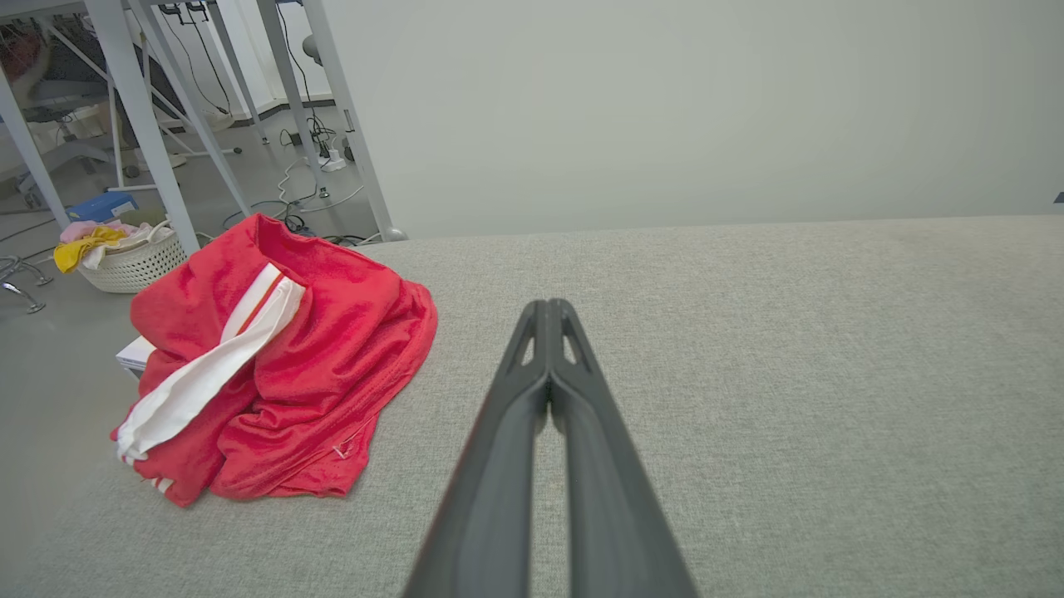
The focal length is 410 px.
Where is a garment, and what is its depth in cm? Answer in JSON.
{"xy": [289, 329], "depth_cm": 26.2}
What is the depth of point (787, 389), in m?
0.26
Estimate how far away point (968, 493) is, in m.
0.20
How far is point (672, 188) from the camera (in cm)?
65.7
